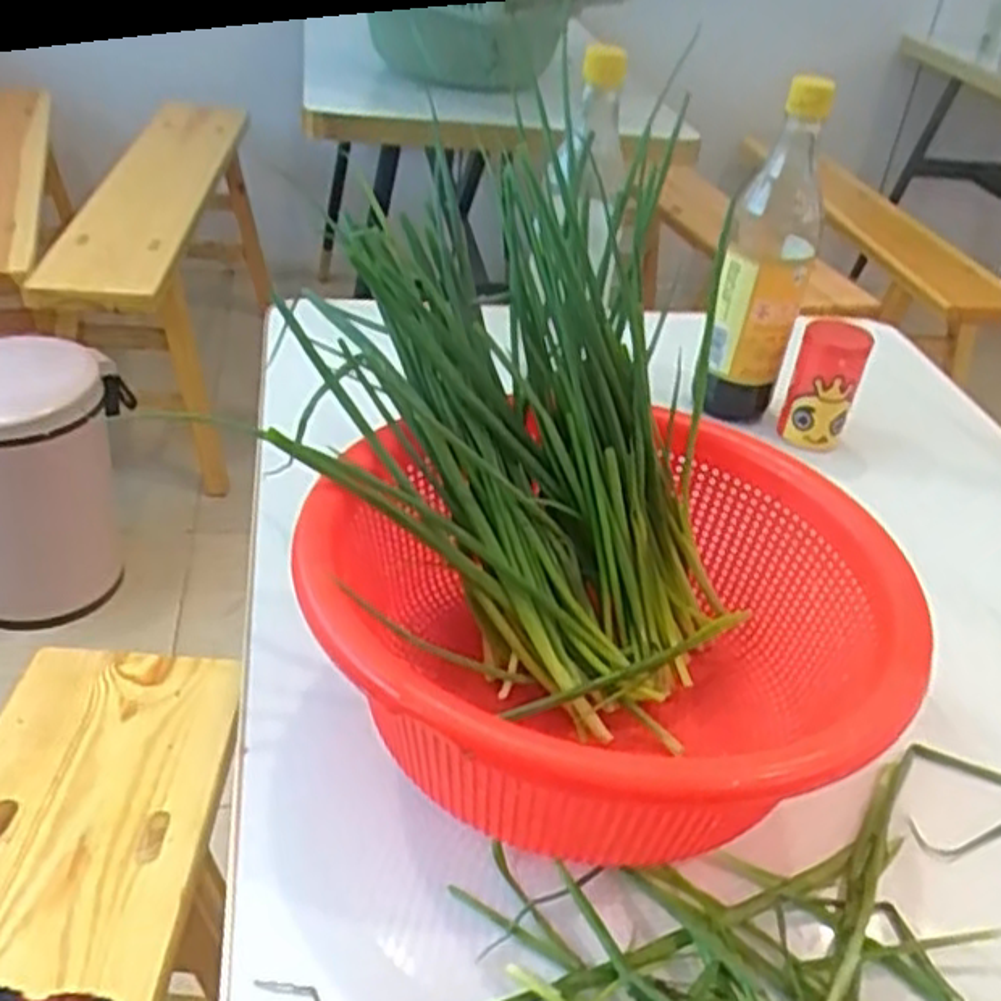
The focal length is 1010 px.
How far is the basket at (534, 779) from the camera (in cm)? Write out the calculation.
Edge pixels: (306, 626), (932, 626)
True size ≈ 29.5 cm
Size in pixels = 932 − 306 = 626 px
Distance from the camera = focal length × true size / size in pixels = 1010 × 29.5 / 626 = 47.6 cm
